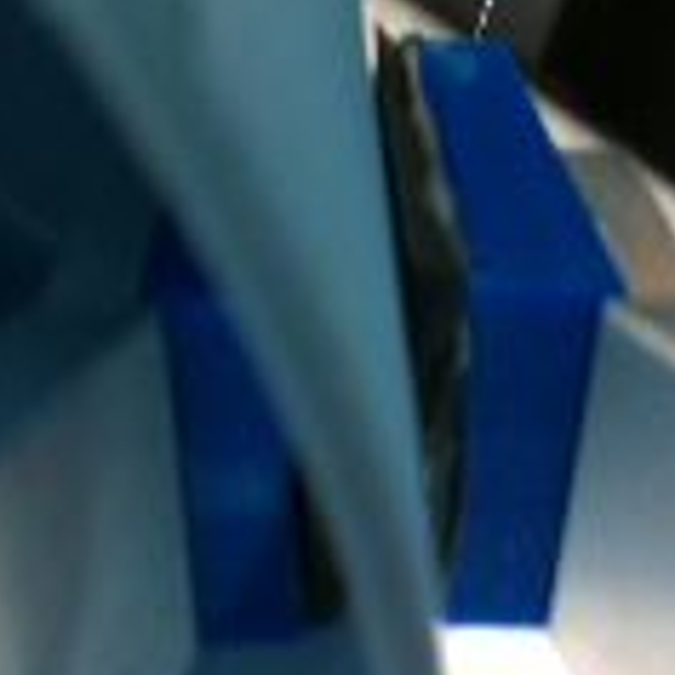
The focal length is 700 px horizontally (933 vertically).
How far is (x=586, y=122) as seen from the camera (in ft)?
2.164

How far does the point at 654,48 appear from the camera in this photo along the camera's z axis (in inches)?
25.50

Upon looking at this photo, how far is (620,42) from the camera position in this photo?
0.645 metres

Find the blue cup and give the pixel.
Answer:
(523, 340)

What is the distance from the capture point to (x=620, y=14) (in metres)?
0.640

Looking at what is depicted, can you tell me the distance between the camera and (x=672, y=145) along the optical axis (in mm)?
668

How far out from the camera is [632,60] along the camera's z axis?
25.53 inches

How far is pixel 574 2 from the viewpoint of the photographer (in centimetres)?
63.7

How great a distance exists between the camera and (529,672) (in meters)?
0.795

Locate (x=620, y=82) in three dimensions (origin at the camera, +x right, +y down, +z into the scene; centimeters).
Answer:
(25.9, -17.4, 65.2)
